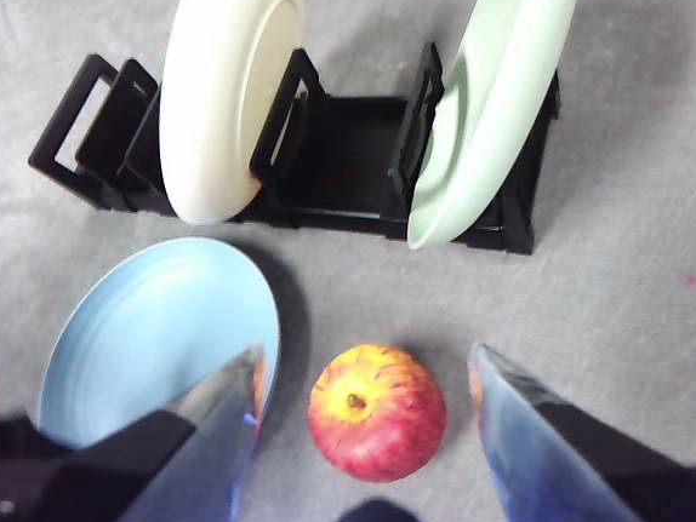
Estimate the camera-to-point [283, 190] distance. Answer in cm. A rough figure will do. 41 centimeters
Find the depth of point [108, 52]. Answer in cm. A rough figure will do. 64 centimeters
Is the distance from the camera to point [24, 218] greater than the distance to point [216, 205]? Yes
